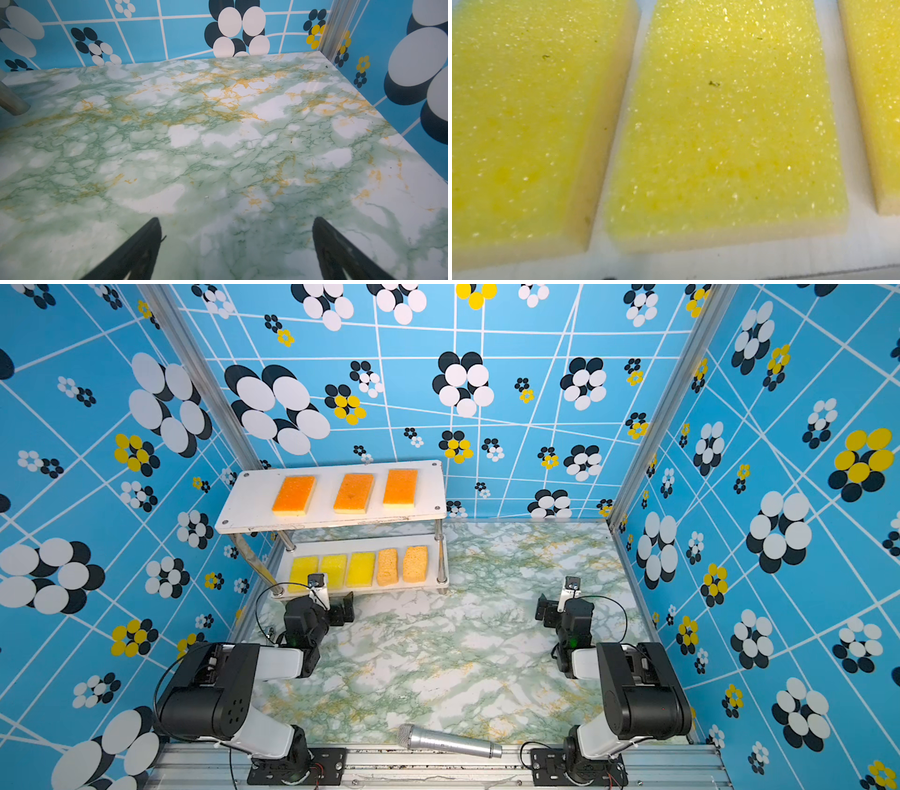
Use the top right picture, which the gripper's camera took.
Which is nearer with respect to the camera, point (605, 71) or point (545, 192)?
point (545, 192)

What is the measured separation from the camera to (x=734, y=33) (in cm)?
13.9

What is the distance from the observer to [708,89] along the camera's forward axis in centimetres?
12.7

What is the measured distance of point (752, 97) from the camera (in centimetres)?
12.1

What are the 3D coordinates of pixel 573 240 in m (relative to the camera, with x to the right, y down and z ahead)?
(-0.026, 0.025, 0.122)

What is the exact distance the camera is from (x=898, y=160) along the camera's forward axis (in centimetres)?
9.7

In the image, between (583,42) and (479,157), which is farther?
(583,42)

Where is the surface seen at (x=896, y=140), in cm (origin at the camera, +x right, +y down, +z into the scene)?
(6.7, 0.1, 9.9)

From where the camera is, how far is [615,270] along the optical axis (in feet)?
0.41

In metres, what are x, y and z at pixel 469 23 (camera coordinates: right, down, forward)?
(-0.078, -0.046, 0.177)

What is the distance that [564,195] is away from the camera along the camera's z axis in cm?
12.1

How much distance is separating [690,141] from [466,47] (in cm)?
10.0

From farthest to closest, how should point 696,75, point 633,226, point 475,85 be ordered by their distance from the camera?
point 475,85, point 696,75, point 633,226

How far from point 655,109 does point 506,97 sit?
0.167 ft

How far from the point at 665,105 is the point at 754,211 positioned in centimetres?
4.6

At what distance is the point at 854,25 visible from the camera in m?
0.13

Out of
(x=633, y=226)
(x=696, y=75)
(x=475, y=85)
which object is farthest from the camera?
(x=475, y=85)

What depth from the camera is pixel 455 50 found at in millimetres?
167

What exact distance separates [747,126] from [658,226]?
36 mm

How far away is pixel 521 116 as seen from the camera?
13.9cm

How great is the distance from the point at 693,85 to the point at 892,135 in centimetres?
6.8
